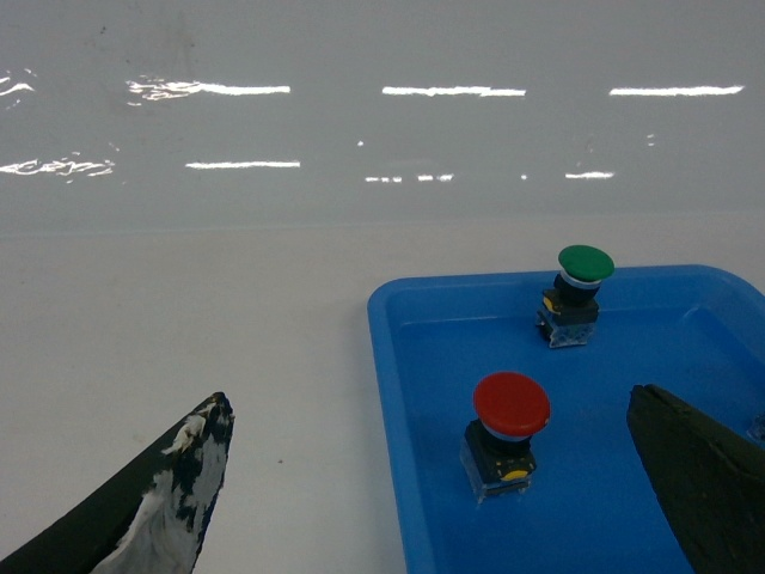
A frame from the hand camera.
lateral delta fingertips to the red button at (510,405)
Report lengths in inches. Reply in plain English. To line the gripper up with the red button at (510,405), it needs to move 2.0 inches to the right.
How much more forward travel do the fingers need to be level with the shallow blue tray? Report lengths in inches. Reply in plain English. For the fingertips to be even with the shallow blue tray, the arm must advance 10.2 inches.
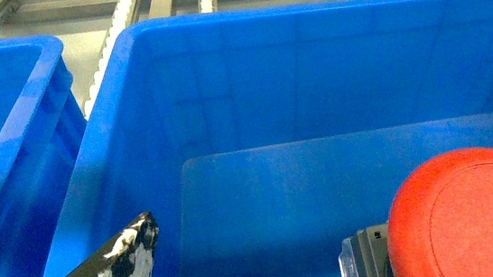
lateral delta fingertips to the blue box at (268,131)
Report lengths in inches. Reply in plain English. To line the gripper up with the blue box at (268,131), it needs to move 0.7 inches to the left.
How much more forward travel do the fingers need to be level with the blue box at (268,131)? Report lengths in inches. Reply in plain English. For the fingertips to be even with the blue box at (268,131), the arm must advance 10.6 inches.
